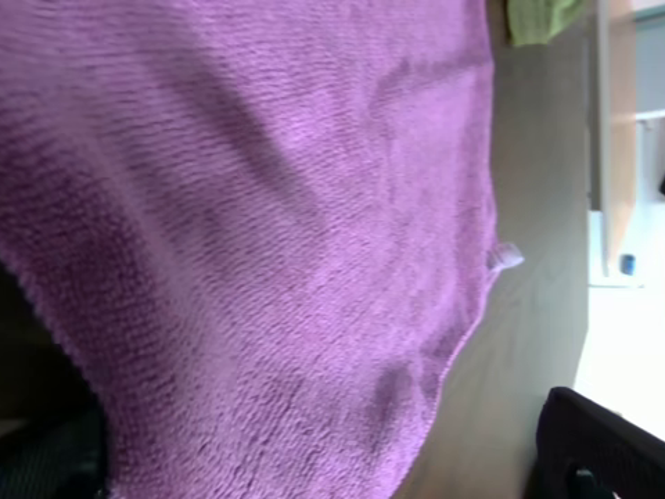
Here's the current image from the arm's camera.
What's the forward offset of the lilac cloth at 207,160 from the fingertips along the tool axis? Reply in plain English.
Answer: In the pointing direction, the distance still to close between the jaws and the lilac cloth at 207,160 is 4.1 cm.
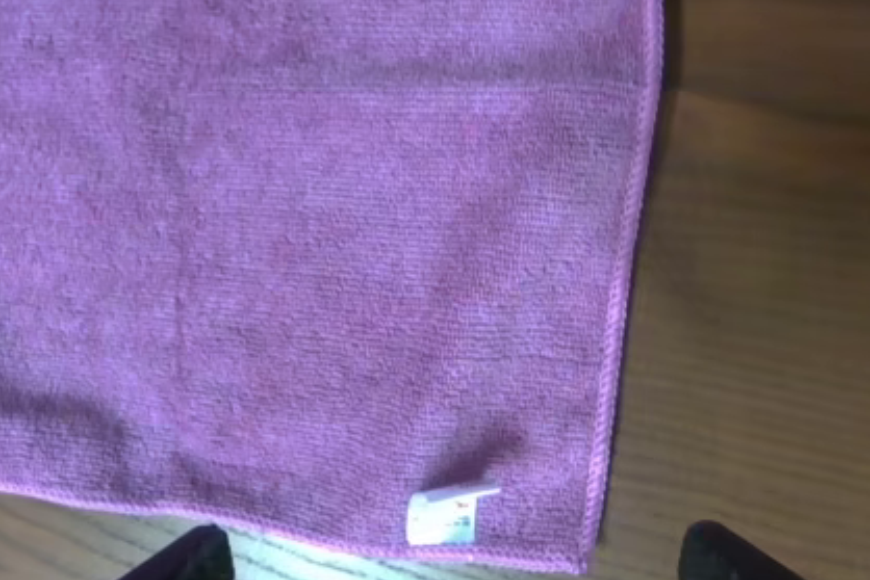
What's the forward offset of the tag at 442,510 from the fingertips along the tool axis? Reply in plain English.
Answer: In the pointing direction, the distance still to close between the jaws and the tag at 442,510 is 8.7 cm.
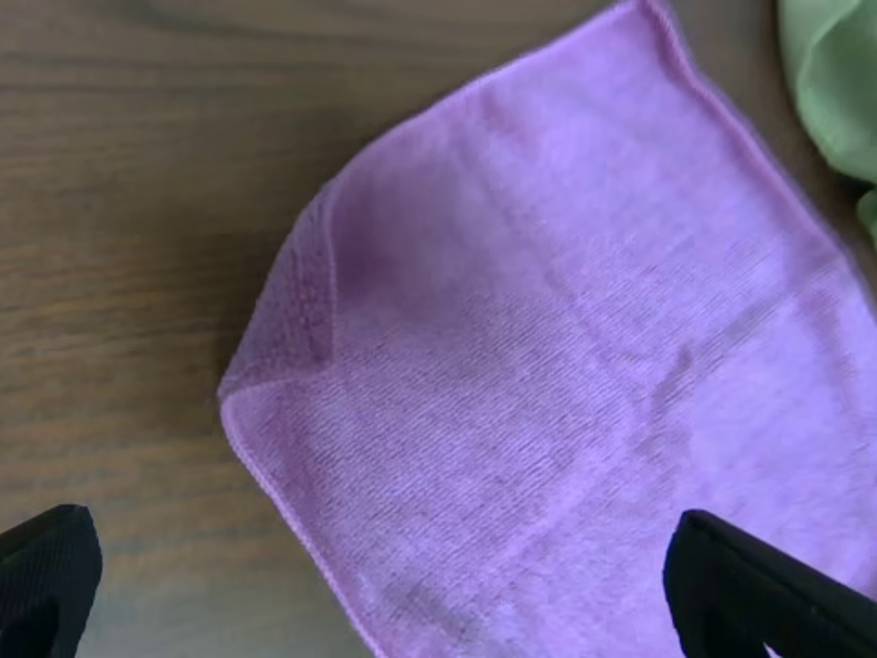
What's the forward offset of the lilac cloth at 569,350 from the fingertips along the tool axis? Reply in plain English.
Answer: In the pointing direction, the distance still to close between the jaws and the lilac cloth at 569,350 is 15.9 cm.
